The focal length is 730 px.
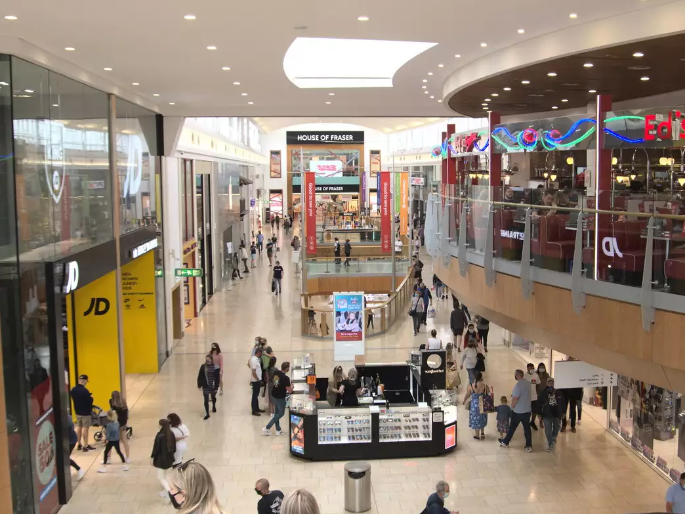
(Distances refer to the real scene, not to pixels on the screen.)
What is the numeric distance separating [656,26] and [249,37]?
5181mm

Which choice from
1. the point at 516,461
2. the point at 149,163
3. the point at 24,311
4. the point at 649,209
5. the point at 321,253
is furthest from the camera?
the point at 321,253

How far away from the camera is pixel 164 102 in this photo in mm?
18041

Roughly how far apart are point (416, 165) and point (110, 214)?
123 ft

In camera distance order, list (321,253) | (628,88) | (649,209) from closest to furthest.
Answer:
1. (649,209)
2. (628,88)
3. (321,253)

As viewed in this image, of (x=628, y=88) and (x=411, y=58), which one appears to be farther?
(x=628, y=88)

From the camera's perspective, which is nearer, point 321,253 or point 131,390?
point 131,390

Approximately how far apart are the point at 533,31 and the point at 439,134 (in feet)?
111

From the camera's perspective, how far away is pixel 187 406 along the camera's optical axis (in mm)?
14761

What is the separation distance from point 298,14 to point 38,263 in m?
4.81

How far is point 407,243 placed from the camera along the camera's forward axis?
29.7 meters

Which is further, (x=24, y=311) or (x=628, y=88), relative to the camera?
(x=628, y=88)

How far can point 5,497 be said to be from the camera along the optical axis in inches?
366

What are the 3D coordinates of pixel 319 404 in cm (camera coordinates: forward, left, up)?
(1293, 39, -256)

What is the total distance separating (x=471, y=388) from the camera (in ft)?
42.9

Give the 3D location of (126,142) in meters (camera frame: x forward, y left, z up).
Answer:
(15.84, 4.48, 2.40)

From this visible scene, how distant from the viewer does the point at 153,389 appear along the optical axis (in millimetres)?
16051

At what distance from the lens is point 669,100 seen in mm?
16968

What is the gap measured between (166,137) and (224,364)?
6.43 meters

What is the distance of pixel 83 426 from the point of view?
12.5 metres

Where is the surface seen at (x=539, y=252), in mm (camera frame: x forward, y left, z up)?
(8776, -2394, 55)

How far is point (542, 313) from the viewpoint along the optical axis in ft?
28.5

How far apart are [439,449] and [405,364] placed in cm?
303
